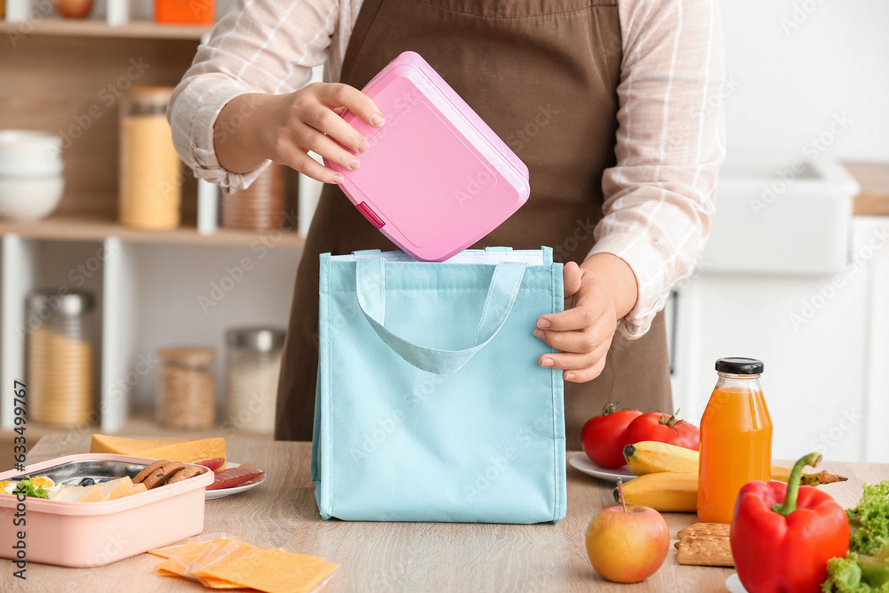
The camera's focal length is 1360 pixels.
Question: What is the distance between the camera and the light blue lunch bag?
Answer: ~115.6 cm

Question: depth from camera for the banana bunch
Answer: ~120.5 cm

Question: How far back from the lens is the banana at (689, 462)?
Answer: ~123.6 cm

Question: Would the pink lunch box at (431, 165) be more than 59 cm from the camera in this shot? (yes/no)
Answer: yes

Question: Is the spot at pixel (374, 186) more remote from the camera than the spot at pixel (695, 220)? (yes/no)
Answer: no

Question: Please report the distance between the lens and the spot at pixel (399, 395).
Answer: ~116.0 cm

Question: For this image, determine the depth of the spot at pixel (423, 428).
Answer: ~115.9 cm

